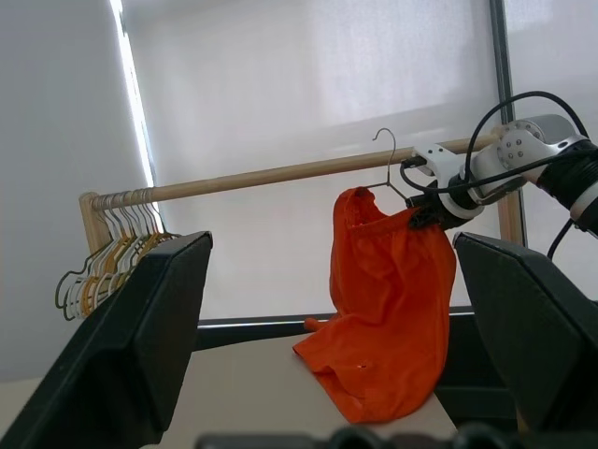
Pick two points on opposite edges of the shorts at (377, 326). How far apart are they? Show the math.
Physical size ≈ 28.1 cm
Edges: (350, 421), (411, 209)
Size in the image = √((411 − 350)² + (421 − 209)²) = 221 px
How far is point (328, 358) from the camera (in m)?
0.57
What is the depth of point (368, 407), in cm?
46.0
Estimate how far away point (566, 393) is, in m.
0.07
